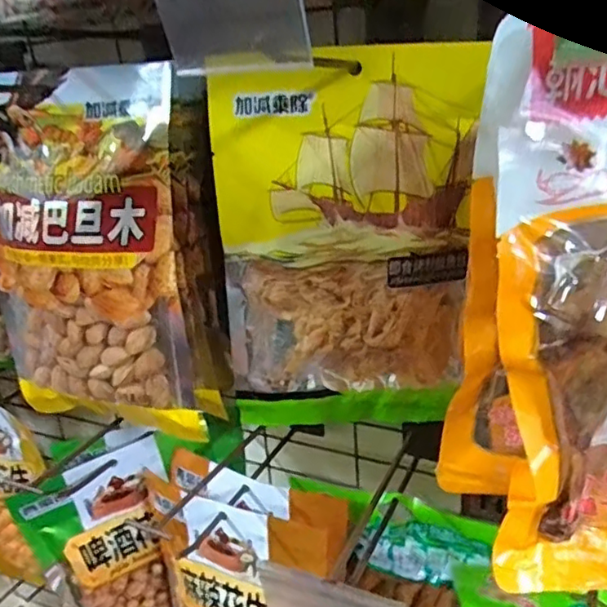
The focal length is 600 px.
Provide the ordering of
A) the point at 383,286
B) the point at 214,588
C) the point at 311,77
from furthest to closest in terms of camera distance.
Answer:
1. the point at 214,588
2. the point at 383,286
3. the point at 311,77

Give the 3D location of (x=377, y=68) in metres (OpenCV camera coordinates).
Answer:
(0.041, -0.131, 0.336)

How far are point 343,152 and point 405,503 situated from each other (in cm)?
24.8

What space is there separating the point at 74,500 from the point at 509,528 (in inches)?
14.00

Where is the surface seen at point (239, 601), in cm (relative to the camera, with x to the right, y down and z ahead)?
(-4.8, 22.2, 44.8)

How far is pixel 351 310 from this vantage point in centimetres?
38.2

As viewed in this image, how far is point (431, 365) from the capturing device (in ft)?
1.34

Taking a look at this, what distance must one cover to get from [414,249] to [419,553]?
0.730 feet

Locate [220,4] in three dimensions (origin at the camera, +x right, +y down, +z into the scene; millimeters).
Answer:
(-34, -123, 247)

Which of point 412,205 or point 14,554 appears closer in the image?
point 412,205

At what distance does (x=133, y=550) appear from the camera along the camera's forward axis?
1.693ft

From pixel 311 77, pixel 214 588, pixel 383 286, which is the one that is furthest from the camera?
pixel 214 588

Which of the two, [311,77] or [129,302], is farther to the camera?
[129,302]

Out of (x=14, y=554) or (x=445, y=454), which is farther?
(x=14, y=554)

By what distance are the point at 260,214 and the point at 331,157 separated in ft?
0.18

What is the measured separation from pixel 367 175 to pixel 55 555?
1.329 ft

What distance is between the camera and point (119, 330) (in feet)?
1.29

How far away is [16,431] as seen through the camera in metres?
0.58

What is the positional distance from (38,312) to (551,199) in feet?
1.12

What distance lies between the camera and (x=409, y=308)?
38.4 cm

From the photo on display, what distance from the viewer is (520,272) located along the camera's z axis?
0.753 ft

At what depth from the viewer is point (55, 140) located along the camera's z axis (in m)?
0.38

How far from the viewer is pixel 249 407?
1.391 feet
